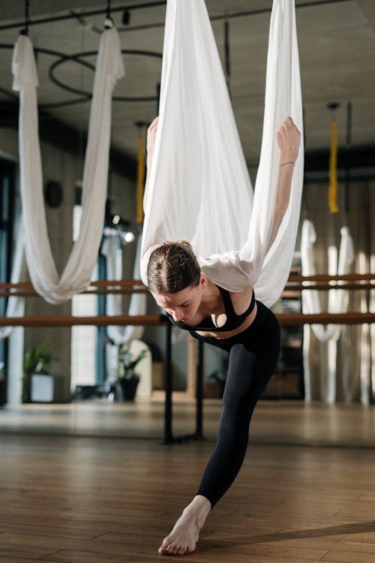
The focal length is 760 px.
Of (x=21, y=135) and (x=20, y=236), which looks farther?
(x=20, y=236)

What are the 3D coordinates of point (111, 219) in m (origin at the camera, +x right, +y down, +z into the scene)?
(-0.49, -0.39, 4.82)

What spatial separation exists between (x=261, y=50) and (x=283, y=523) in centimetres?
332

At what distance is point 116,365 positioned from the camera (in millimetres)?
4805

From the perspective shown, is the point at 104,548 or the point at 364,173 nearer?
the point at 104,548

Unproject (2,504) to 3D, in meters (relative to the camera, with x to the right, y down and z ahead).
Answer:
(-0.59, 0.71, 2.42)

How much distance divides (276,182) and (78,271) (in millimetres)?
1826

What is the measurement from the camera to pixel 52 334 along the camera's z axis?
5148 millimetres

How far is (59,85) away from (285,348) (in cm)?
238

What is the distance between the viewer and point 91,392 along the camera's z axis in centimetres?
496

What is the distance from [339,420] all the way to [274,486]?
62.7 inches

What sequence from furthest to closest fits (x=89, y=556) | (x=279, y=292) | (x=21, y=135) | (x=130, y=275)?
(x=130, y=275)
(x=21, y=135)
(x=279, y=292)
(x=89, y=556)

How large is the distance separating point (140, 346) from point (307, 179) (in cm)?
146

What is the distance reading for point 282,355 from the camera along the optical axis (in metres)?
4.41

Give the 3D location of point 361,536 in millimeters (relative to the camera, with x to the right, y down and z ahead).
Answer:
(464, 678, 2012)

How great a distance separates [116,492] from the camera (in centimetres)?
264

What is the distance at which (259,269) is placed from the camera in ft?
6.59

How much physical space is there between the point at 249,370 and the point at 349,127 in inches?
110

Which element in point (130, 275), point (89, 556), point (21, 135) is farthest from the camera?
point (130, 275)

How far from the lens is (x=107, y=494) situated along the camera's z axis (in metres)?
2.60

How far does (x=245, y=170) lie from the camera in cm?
265

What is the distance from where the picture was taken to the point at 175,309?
6.11 feet

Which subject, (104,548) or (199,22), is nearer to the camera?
(104,548)
